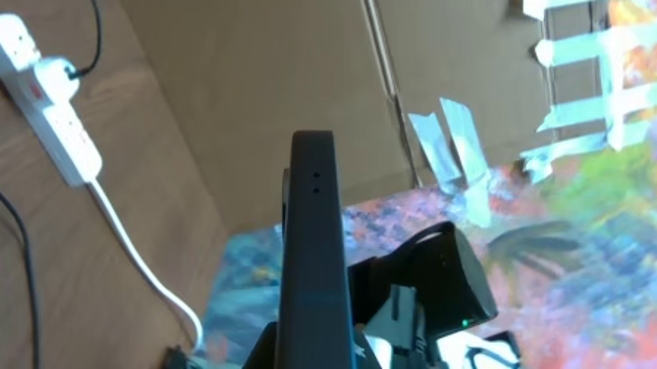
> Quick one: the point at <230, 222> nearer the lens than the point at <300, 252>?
no
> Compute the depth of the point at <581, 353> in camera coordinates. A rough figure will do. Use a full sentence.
The range from the camera to the point at <581, 353> is 130 cm.
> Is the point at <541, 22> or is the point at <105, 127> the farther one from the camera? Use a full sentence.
Between the point at <541, 22> and the point at <105, 127>, the object deeper in the scene is the point at <541, 22>.
